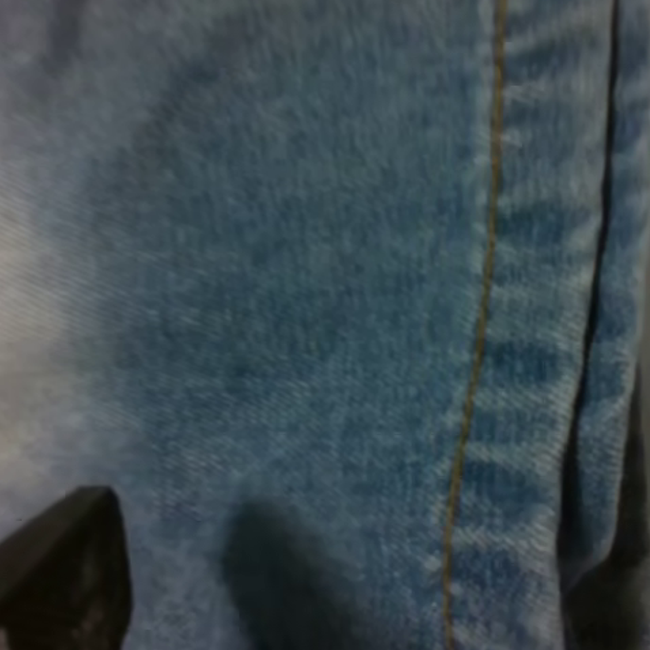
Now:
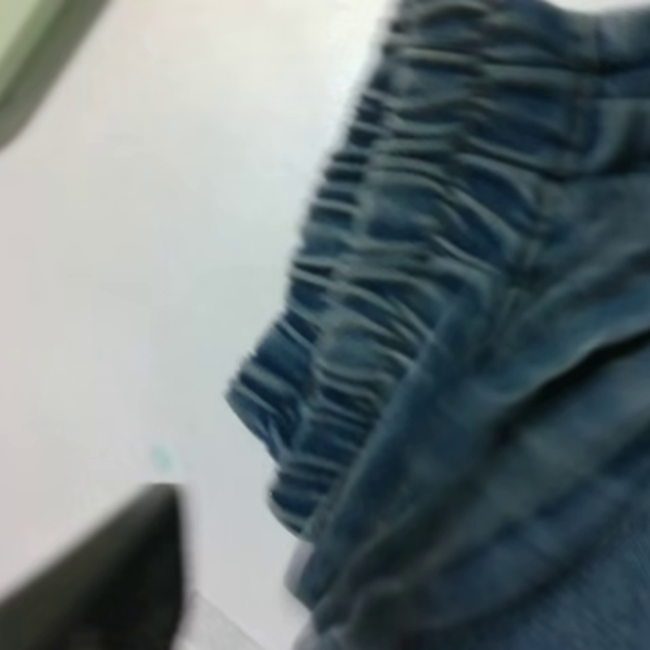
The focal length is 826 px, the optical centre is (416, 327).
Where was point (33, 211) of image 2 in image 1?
out of view
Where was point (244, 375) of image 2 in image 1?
out of view
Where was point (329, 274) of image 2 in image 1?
out of view
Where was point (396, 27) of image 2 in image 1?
out of view
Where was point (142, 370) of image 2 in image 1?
out of view
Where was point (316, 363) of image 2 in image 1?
out of view
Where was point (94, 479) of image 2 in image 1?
out of view
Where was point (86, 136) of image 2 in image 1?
out of view
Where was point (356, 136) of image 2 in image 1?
out of view
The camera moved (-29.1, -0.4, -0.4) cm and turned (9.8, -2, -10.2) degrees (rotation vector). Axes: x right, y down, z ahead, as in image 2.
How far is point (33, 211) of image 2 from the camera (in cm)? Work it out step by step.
Match in image 1: out of view, so can't triangulate
Depth: about 27.9 cm
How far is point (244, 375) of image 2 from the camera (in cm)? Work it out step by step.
Match in image 1: out of view, so can't triangulate
Depth: about 23.5 cm
